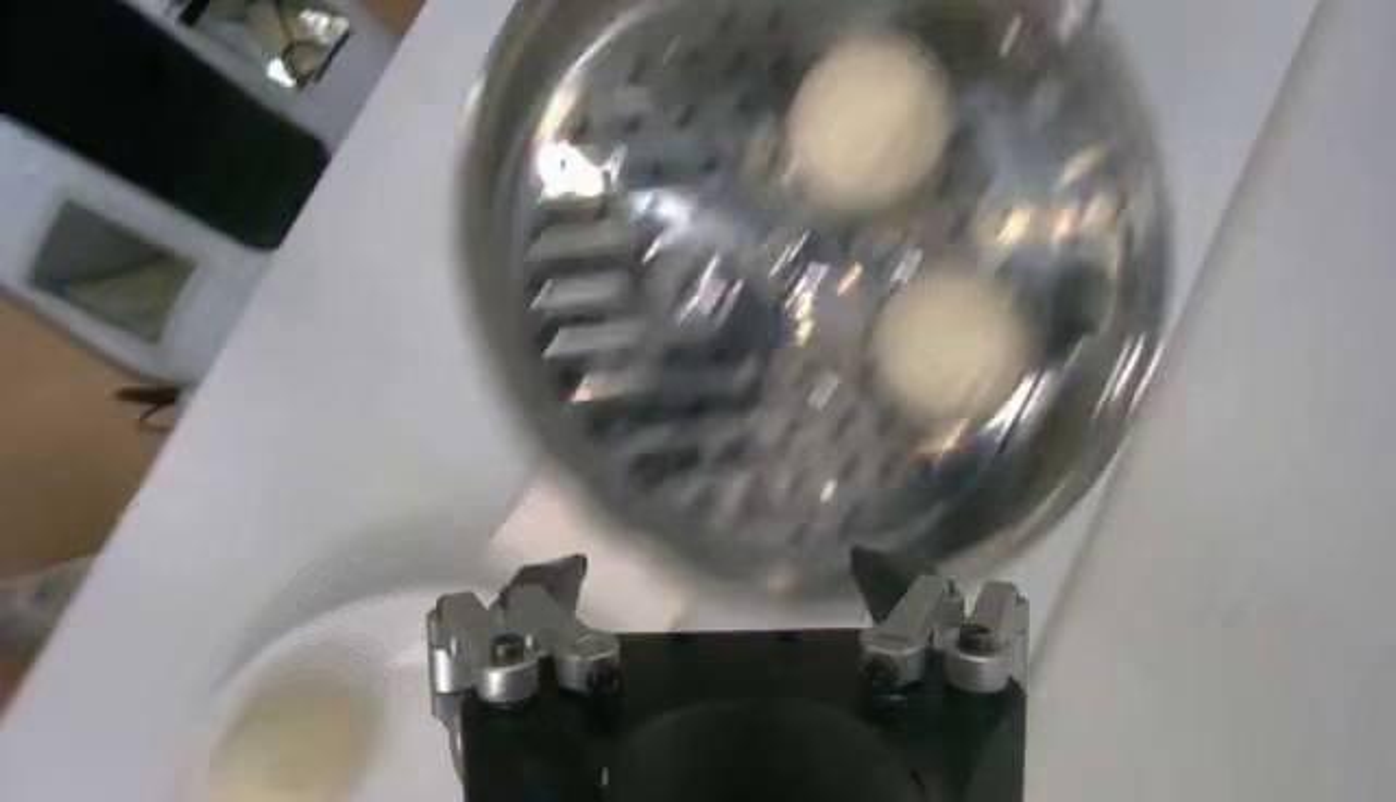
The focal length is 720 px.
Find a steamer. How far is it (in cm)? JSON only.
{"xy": [655, 327], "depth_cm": 34.2}
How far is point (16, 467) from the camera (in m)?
1.051
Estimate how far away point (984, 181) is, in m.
0.361
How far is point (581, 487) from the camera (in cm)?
28.1
